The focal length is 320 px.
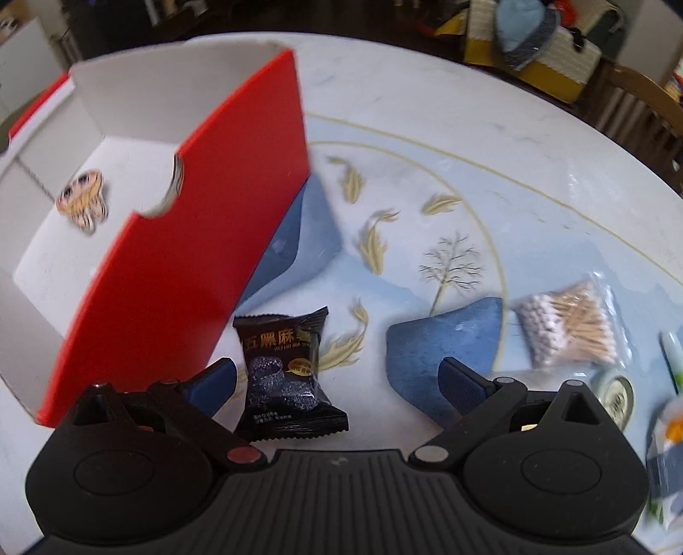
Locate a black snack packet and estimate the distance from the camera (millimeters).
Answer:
(285,376), 146 millimeters

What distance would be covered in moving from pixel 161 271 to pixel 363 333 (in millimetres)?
117

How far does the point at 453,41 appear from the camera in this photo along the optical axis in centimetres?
163.8

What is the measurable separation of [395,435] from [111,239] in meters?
0.258

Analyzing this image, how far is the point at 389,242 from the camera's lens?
21.1cm

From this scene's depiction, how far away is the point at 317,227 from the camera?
0.709ft

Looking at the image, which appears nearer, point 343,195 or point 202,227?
point 202,227

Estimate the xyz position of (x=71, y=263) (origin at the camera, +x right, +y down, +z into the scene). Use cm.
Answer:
(-23.7, -2.0, 21.0)

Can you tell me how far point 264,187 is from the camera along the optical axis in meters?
0.177

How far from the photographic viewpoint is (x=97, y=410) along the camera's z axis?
68 mm

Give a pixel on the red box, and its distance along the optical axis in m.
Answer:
[179, 256], 0.127 m

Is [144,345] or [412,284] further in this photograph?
[412,284]

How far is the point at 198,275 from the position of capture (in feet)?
0.481

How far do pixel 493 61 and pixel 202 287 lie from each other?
1.790 metres

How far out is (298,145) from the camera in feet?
0.640

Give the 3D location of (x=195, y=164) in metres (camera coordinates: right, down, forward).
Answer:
(-0.059, -0.050, 0.115)

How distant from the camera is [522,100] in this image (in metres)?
0.287

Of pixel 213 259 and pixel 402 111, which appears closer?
pixel 213 259

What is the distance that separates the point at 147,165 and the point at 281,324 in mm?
215
